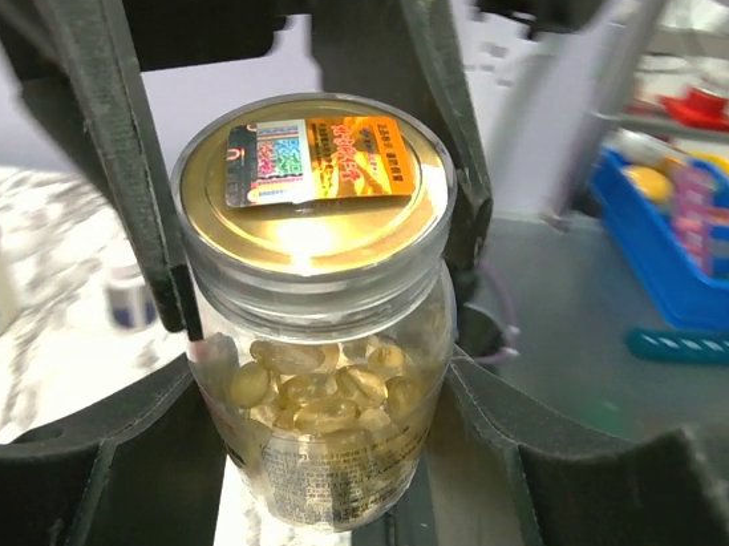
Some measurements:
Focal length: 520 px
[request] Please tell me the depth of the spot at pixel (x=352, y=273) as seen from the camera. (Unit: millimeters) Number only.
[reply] 61
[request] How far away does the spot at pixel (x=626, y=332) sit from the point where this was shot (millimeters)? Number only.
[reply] 661
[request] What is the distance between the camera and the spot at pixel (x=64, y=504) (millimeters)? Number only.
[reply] 58
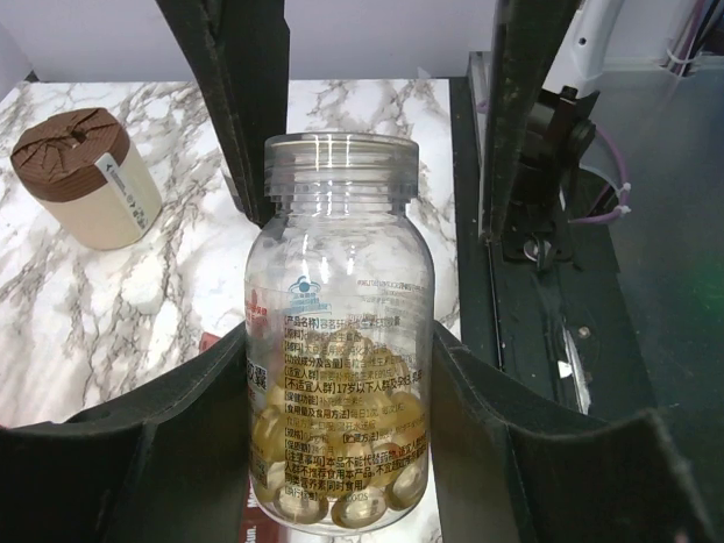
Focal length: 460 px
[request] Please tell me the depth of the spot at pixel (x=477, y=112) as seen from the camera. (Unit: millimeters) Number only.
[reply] 628
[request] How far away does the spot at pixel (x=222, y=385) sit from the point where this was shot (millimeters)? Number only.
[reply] 103
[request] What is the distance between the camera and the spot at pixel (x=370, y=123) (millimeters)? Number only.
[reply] 630
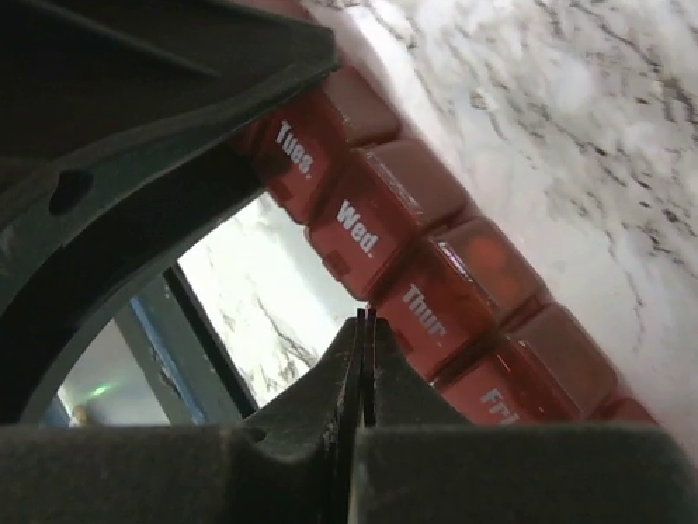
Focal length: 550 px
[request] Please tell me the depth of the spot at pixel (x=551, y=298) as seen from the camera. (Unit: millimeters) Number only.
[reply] 134
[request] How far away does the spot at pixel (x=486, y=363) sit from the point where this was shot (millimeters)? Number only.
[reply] 127
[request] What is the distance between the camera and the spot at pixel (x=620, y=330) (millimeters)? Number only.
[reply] 124
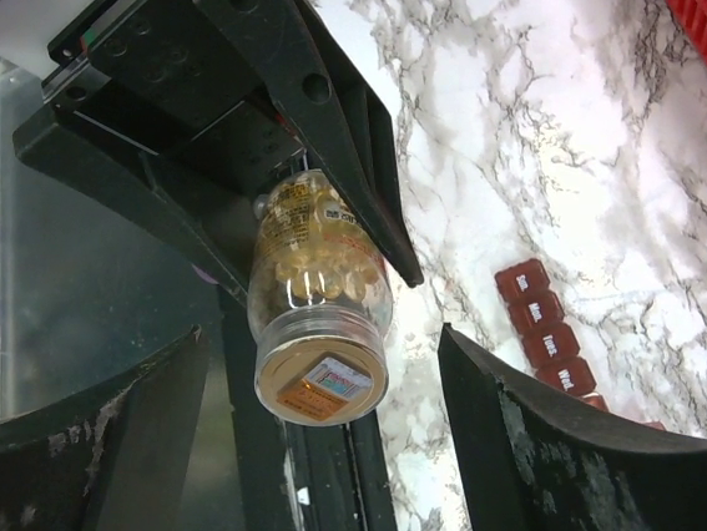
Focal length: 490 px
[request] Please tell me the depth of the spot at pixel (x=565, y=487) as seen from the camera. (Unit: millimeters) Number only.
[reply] 67
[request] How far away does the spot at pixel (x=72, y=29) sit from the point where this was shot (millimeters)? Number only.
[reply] 144
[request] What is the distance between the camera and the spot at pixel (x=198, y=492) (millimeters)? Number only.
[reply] 511
